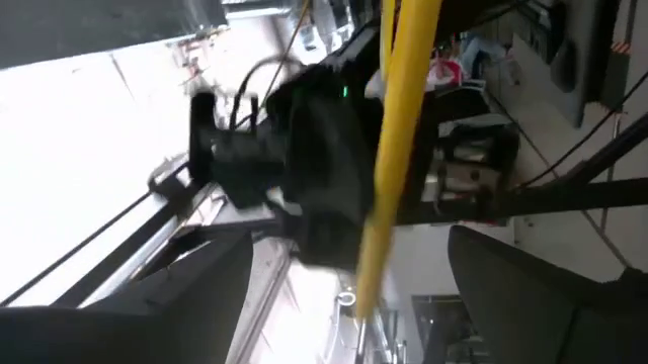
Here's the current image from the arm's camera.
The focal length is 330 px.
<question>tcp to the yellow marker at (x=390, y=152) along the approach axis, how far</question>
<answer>12 mm</answer>
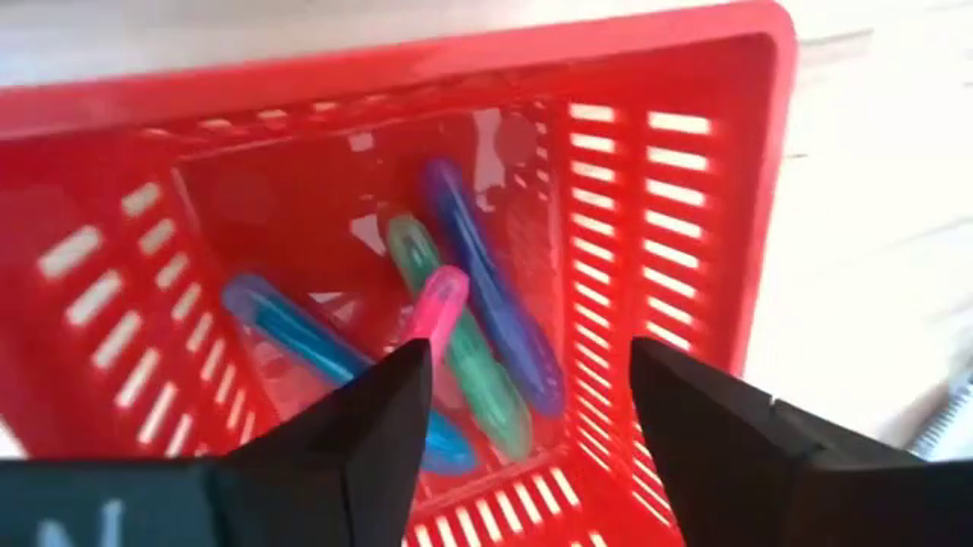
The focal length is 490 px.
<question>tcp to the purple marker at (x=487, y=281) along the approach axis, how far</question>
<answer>23 mm</answer>
